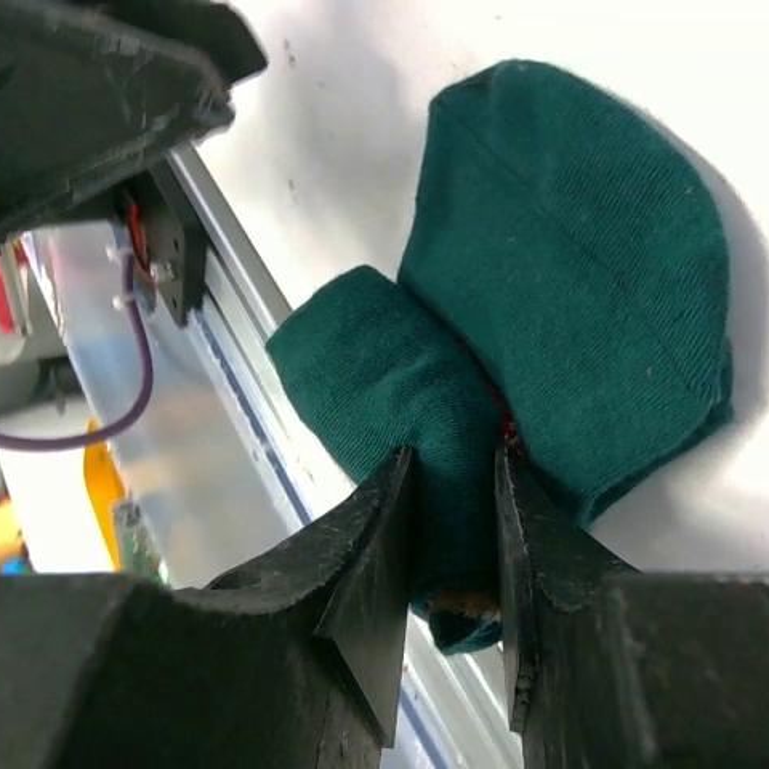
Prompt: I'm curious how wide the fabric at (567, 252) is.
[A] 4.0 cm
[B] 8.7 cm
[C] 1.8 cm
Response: B

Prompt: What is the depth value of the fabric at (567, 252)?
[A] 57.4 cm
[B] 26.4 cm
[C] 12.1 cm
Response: C

